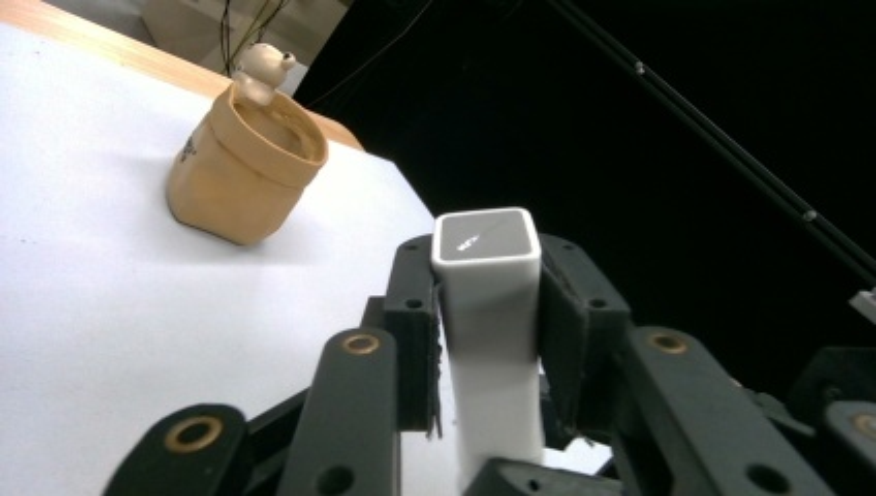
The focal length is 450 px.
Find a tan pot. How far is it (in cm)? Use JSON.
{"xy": [251, 160], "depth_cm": 23.8}
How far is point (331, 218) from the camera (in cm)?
38.8
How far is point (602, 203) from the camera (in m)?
1.10
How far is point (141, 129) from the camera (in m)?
0.29
